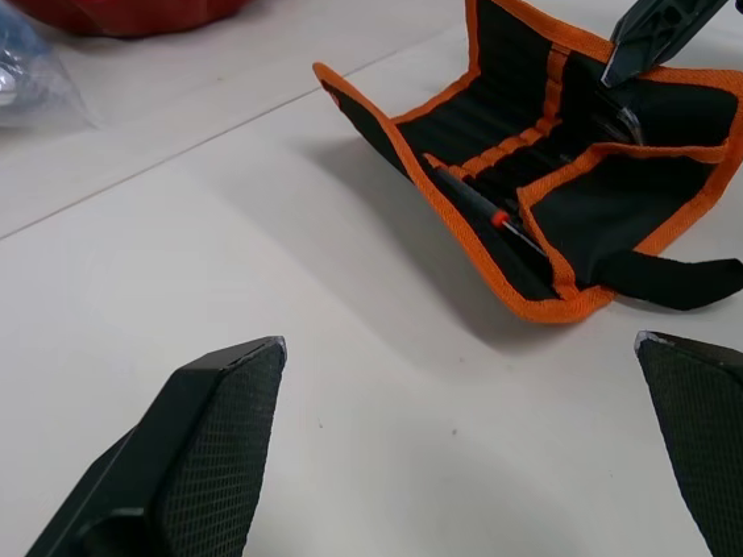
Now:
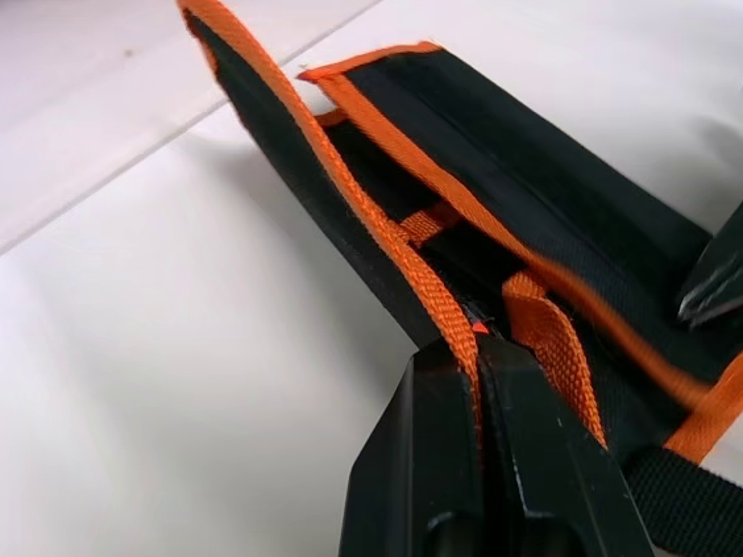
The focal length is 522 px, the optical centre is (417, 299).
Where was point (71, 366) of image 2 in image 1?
[185, 224]
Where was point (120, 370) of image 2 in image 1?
[212, 226]
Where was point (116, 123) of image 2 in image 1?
[215, 115]
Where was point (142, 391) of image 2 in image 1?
[224, 235]
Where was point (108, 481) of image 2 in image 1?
[203, 270]
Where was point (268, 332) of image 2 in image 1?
[298, 213]
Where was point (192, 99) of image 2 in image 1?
[263, 104]
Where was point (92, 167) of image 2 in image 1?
[199, 137]
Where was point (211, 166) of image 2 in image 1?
[272, 138]
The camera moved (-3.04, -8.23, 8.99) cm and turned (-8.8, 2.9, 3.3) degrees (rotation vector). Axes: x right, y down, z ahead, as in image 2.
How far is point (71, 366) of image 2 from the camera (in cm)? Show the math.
In image 1: (185, 224)
Lens distortion: small
With the camera's turn undone = (185, 224) rotated by (8.8, -2.9, -3.3) degrees = (138, 152)
Shift in y = 152 - 366 = -214 px
Pixels from centre = 152 - 299 = -147 px
Depth = (focal length * move down - pixels from centre * move ahead) / shift = (522 * (-8.23) - (-147) * 8.99) / (-214) = (-4296.06 - (-1321.53)) / (-214) = -2974.53 / (-214) = 13.9 cm
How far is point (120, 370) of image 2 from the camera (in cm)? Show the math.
In image 1: (212, 226)
Lens distortion: small
With the camera's turn undone = (212, 226) rotated by (8.8, -2.9, -3.3) degrees = (167, 153)
Shift in y = 153 - 370 = -217 px
Pixels from centre = 153 - 299 = -146 px
Depth = (focal length * move down - pixels from centre * move ahead) / shift = (522 * (-8.23) - (-146) * 8.99) / (-217) = (-4296.06 - (-1312.54)) / (-217) = -2983.52 / (-217) = 13.7 cm
